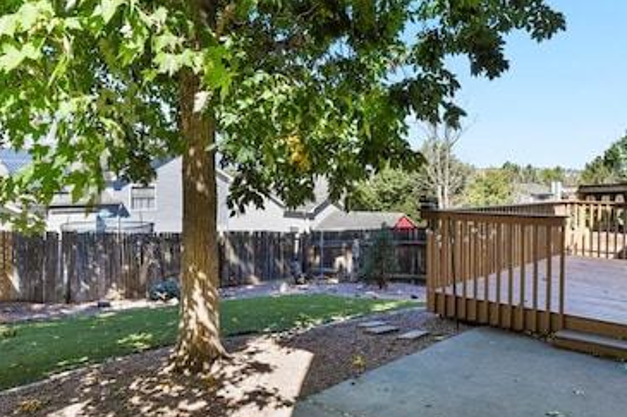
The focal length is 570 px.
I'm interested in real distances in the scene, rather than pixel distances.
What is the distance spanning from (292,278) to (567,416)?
1151cm

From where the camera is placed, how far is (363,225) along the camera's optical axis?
95.6 ft

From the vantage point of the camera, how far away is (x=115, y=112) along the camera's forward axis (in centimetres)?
337

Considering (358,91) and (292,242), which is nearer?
(358,91)

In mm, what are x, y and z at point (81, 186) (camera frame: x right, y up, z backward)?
(-1060, 103, -2510)

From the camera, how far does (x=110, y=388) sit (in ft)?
13.8

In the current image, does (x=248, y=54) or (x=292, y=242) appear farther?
(x=292, y=242)

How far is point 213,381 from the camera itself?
431 cm

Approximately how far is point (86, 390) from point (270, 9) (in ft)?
11.6

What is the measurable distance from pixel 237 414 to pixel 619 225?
378 inches

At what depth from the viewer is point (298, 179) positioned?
4.79m

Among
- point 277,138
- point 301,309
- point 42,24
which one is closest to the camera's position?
point 42,24

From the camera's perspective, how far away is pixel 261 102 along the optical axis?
360cm

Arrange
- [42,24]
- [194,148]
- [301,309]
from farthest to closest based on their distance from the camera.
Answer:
1. [301,309]
2. [194,148]
3. [42,24]

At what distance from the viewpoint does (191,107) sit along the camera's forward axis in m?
4.50

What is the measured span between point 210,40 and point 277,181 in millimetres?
1626

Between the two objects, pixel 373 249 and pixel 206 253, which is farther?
pixel 373 249

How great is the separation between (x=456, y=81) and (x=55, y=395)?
3.94 metres

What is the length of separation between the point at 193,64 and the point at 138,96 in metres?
1.84

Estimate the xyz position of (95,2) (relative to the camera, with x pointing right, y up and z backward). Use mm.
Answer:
(-980, 925, -2457)

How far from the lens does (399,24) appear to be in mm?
4645

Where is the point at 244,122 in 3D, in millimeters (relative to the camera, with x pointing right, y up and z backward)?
(-442, 546, -3563)

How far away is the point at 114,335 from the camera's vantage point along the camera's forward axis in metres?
7.04
